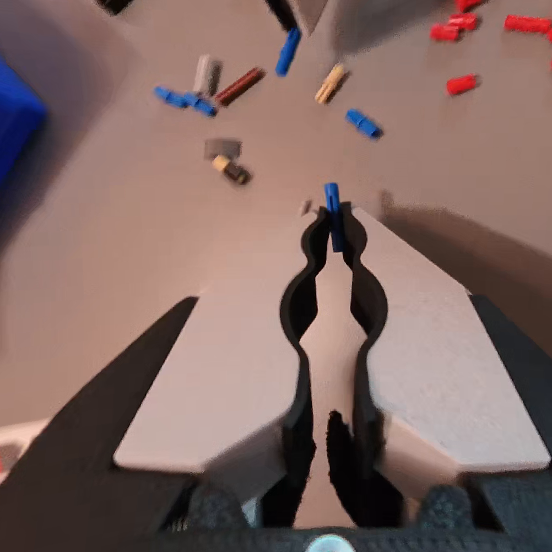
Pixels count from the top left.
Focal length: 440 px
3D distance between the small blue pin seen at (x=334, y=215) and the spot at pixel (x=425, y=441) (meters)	0.083
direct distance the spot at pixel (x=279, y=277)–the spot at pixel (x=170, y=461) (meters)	0.046
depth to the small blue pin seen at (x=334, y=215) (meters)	0.135
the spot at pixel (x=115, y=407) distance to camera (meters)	0.076
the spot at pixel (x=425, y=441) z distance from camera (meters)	0.064
